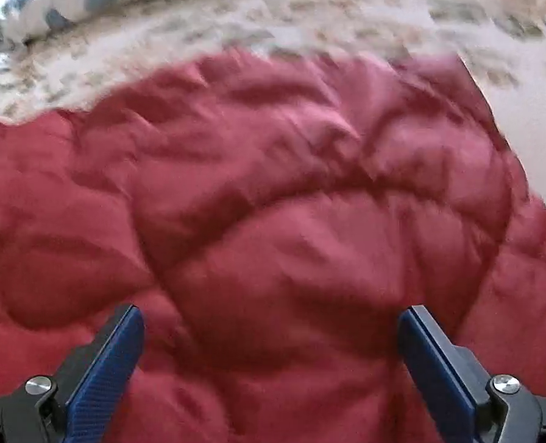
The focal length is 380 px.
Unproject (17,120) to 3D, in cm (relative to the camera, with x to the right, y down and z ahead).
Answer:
(-42.9, -16.6, 50.7)

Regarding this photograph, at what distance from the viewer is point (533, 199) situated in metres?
0.150

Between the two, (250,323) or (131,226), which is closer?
(250,323)

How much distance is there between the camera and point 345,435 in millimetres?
100

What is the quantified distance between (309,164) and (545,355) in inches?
4.85

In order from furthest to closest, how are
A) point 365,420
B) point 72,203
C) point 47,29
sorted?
1. point 47,29
2. point 72,203
3. point 365,420

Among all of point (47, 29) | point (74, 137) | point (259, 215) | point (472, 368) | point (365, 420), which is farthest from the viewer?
point (47, 29)

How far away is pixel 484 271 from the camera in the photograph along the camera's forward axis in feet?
0.418

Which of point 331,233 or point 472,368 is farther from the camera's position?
point 331,233

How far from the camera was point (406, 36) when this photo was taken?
40.4 centimetres

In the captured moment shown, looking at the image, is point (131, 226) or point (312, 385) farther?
point (131, 226)

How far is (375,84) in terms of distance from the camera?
190mm

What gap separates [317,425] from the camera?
103 millimetres

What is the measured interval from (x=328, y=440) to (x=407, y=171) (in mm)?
111

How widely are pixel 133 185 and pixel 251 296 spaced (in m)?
0.084

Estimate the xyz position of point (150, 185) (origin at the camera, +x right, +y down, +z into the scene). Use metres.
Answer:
(-0.056, -0.016, 0.166)

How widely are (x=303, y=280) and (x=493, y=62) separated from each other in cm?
37.8

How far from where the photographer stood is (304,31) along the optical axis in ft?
1.504

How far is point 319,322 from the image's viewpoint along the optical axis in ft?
0.394

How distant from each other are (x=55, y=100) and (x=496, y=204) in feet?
2.002

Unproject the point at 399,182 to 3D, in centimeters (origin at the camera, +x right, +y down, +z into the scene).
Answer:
(5.3, -1.6, 15.1)

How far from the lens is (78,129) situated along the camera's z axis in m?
0.239

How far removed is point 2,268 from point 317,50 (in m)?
0.400
